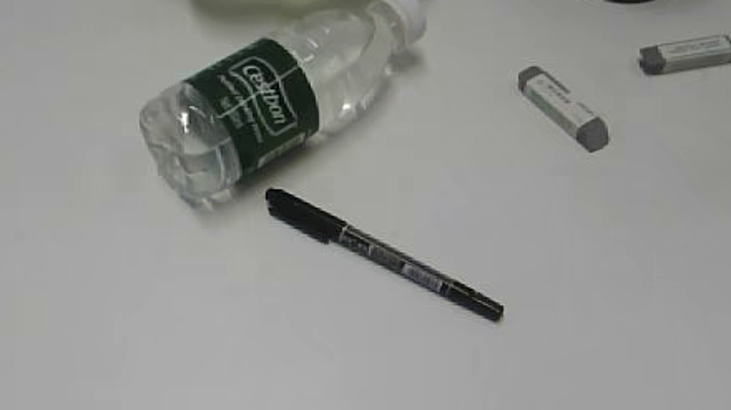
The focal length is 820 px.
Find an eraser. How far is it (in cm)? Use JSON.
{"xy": [539, 85], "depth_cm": 47.8}
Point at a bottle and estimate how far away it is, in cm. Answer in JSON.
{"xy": [313, 75], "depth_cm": 43.3}
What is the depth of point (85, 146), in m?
0.469
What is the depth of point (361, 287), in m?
0.414
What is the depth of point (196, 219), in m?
0.439
